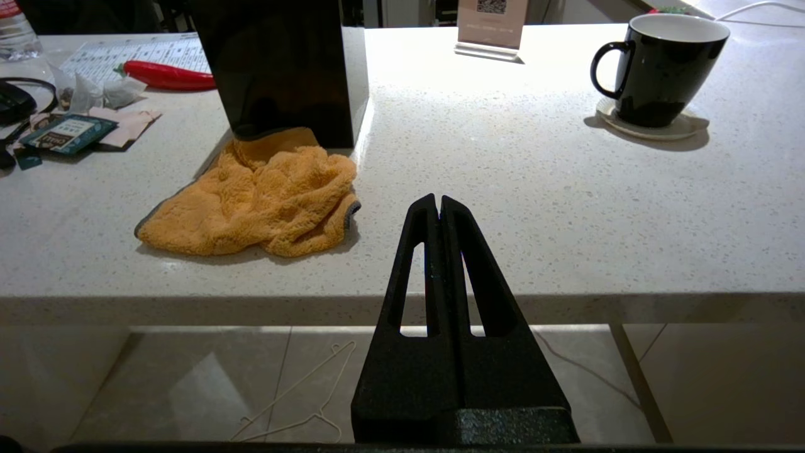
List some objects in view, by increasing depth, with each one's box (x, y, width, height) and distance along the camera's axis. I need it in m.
- orange cloth: [135, 128, 225, 129], 0.364 m
- black box: [191, 0, 178, 148], 0.389 m
- black mug: [591, 14, 139, 114], 0.406 m
- green packet: [20, 114, 98, 41], 0.457 m
- white coaster: [596, 98, 113, 43], 0.464 m
- red chili pepper: [118, 60, 98, 31], 0.566 m

